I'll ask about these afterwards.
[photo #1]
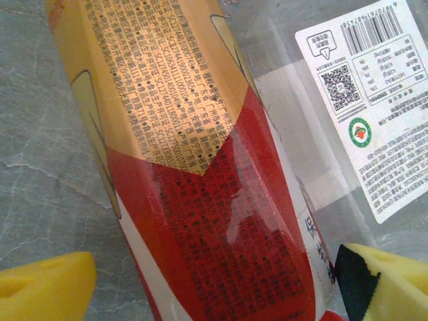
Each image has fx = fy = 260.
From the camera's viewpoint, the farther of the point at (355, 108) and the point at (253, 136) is the point at (355, 108).
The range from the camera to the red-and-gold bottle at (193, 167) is 7.8 cm.
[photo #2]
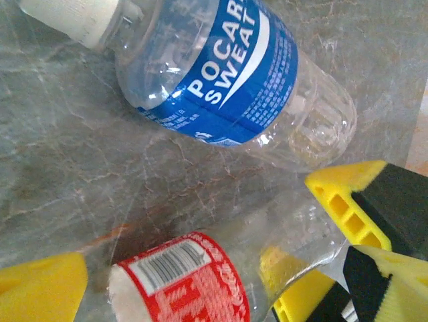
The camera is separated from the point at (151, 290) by 10.4 cm.
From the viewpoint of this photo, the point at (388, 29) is 30.6 cm away.
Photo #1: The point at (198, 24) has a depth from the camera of 8.3 cm.
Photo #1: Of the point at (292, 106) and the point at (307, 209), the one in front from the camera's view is the point at (307, 209).
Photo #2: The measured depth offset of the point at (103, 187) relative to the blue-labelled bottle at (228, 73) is 4.2 cm.
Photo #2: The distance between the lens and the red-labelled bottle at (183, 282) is 10.9 cm.
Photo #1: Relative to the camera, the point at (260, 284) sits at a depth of 7.8 cm.
